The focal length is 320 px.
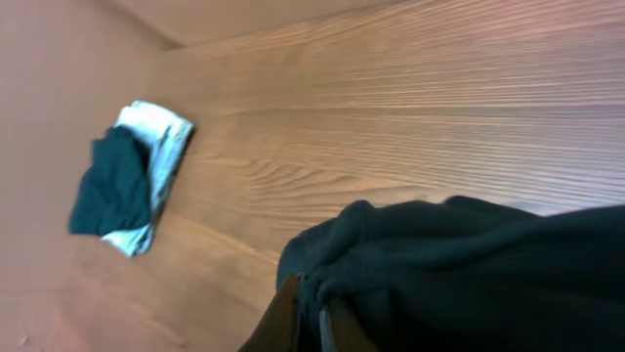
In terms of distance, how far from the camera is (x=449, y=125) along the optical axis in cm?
34.2

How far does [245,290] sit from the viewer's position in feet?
1.394

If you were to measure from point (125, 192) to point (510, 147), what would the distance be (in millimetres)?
595

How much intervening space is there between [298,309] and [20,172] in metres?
0.827

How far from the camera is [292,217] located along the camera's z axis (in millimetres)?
421

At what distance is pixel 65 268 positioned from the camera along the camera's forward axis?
2.422 feet

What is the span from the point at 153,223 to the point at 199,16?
0.409m

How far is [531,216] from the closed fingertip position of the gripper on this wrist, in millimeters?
263

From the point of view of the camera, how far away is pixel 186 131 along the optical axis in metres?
0.596

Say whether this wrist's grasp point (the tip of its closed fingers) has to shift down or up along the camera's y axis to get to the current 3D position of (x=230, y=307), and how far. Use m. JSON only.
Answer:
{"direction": "down", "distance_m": 0.146}

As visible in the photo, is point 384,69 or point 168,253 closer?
point 384,69

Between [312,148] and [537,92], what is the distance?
0.260m

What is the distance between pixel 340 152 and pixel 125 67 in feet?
2.126

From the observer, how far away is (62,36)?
66.2cm

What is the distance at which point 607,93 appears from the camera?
0.272m

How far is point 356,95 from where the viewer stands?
42.5 centimetres

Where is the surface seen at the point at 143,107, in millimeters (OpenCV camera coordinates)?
(-354, -144, 669)

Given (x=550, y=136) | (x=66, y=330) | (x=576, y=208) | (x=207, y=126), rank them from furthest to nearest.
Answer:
(x=66, y=330) → (x=207, y=126) → (x=550, y=136) → (x=576, y=208)

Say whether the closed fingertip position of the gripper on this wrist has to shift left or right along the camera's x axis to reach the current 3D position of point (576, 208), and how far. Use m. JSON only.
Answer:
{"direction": "right", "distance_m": 0.221}

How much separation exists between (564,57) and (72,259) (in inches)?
38.27

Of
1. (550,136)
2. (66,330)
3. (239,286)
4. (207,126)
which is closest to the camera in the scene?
(550,136)

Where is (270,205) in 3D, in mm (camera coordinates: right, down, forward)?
(-55, 44, 448)

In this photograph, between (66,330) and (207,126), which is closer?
(207,126)

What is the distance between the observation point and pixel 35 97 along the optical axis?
0.646 m

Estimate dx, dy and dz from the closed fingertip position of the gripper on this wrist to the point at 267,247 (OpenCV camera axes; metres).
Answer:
(-0.057, 0.064, 0.333)

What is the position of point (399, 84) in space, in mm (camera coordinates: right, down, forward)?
(112, -112, 393)

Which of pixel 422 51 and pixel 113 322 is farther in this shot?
pixel 113 322
